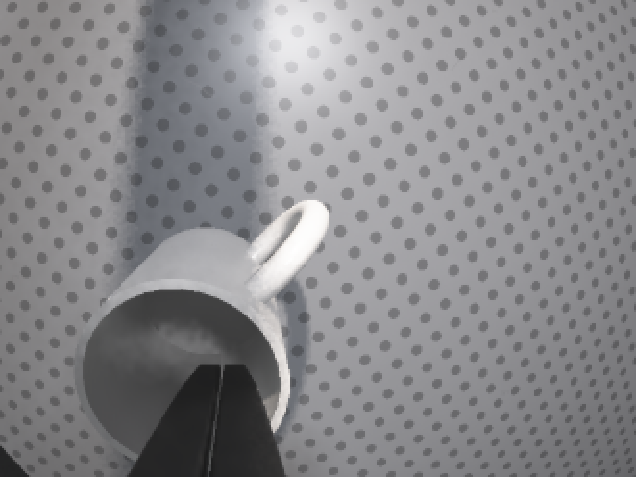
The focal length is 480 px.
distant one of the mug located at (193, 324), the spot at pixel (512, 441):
the spot at pixel (512, 441)
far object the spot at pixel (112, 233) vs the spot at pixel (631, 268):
the spot at pixel (631, 268)
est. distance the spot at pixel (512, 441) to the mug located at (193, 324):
0.217 meters
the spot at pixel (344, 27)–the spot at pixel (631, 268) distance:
0.231 meters
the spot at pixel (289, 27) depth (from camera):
0.218 meters
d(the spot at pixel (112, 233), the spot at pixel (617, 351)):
0.324 meters
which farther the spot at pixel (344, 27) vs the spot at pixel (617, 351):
the spot at pixel (617, 351)
